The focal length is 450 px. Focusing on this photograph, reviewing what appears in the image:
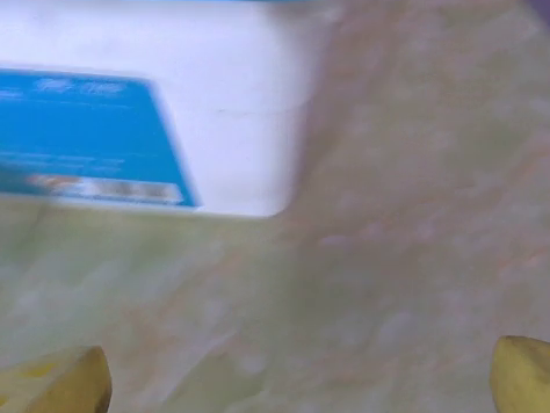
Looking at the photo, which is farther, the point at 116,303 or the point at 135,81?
the point at 116,303

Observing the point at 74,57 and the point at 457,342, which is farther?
the point at 457,342

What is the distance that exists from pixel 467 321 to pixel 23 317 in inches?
8.83

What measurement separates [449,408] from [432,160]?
140 millimetres

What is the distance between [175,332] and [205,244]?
0.049 meters

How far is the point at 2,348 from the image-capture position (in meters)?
0.226

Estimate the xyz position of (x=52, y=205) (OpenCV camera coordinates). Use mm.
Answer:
(-128, -1, 264)

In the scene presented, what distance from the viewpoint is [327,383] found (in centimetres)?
21.5

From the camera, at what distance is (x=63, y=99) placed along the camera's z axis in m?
0.166

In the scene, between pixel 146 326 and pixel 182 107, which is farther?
pixel 146 326

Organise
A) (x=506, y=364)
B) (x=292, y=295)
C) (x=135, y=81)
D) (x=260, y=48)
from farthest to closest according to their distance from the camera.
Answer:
(x=292, y=295), (x=135, y=81), (x=260, y=48), (x=506, y=364)

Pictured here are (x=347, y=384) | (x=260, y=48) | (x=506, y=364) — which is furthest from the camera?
(x=347, y=384)

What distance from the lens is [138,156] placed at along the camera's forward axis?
0.648 ft

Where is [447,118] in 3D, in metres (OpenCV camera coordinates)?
(0.113, -0.058, 0.290)

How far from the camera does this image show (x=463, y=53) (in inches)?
12.60

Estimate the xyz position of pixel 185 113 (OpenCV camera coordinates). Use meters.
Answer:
(-0.033, -0.034, 0.164)

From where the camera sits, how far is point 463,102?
0.974 feet

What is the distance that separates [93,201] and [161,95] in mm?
116

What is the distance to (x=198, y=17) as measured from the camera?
11.5cm

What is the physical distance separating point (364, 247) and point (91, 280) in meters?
0.147

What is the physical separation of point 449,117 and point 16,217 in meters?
0.271

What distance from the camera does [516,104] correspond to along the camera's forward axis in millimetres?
295

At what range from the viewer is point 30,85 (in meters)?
0.160
